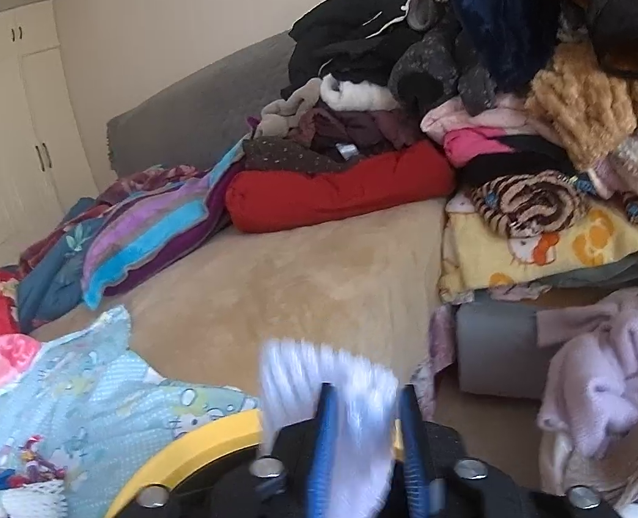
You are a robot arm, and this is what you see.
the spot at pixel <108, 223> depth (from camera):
857 millimetres
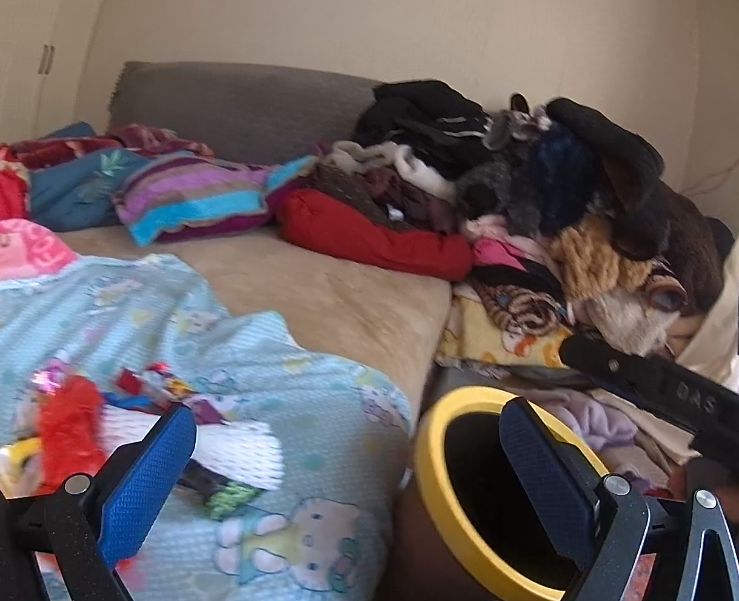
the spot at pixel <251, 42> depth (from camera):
1624 millimetres
